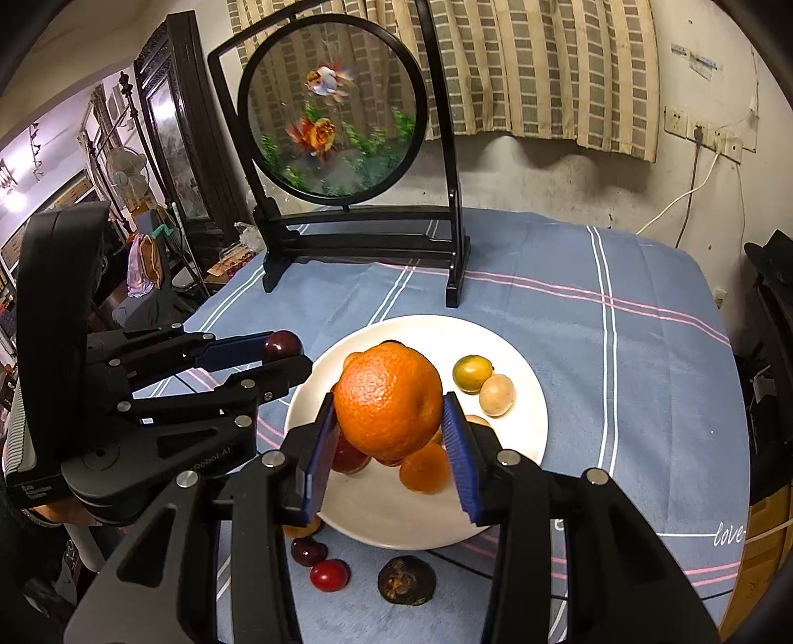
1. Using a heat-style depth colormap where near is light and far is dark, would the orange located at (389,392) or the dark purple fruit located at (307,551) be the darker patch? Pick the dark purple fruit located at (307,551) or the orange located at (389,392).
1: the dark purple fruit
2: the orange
1
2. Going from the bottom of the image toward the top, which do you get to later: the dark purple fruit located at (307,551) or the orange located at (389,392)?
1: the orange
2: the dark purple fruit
1
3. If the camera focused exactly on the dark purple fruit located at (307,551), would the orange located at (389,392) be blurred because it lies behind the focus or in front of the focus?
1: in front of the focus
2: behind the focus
1
